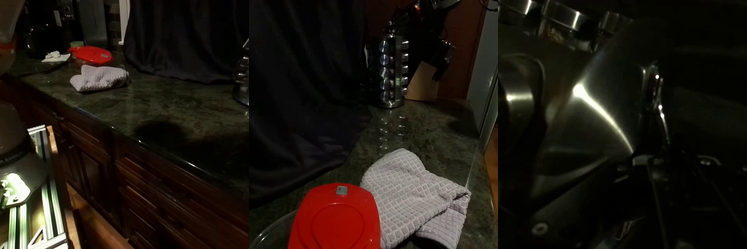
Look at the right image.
Query: Can you tell how far point column 734, row 26 is from the camera?
A. 0.372 meters
B. 0.626 meters
Result: A
Query: How far is point column 687, row 95 from me, looking through this camera?
A. 0.367 meters
B. 0.192 meters
C. 0.100 meters
D. 0.704 meters
Result: A
Query: How far apart, point to point, are point column 709, row 36 and point column 734, row 26?
A. 0.017 meters
B. 0.036 meters
Result: B
Query: Measure point column 687, row 95 to point column 692, row 74, straight line.
A. 0.048 meters
B. 0.102 meters
Result: A
Query: Check: point column 692, row 74 nearer than 0.2 meters to camera?
A. No
B. Yes
Result: A
Query: Quick one: depth of point column 694, row 97?
A. 0.363 meters
B. 0.689 meters
C. 0.191 meters
Result: A
